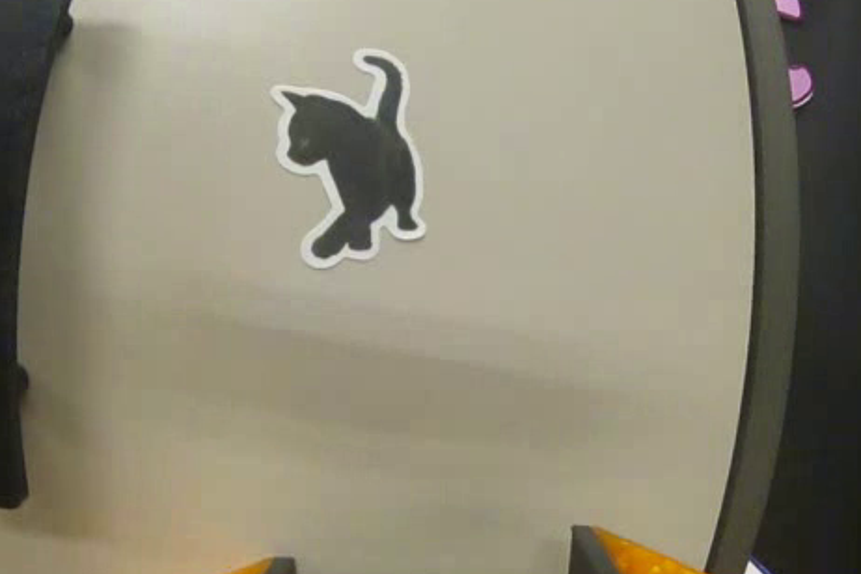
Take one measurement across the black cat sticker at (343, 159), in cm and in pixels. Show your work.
Actual span ≈ 3.2 cm
Edges: (287, 170), (415, 146)
Span in the image = √((415 - 287)² + (170 - 146)²) = 130 px
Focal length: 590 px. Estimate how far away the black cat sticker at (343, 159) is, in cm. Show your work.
Distance = focal length · actual span / span in the image = 590 · 3.2 / 130 = 14.5 cm
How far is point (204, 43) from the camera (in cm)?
12.9
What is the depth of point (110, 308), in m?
0.128
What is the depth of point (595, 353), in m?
0.156
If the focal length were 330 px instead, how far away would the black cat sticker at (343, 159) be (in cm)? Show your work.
Distance = focal length · actual span / span in the image = 330 · 3.2 / 130 = 8.1 cm
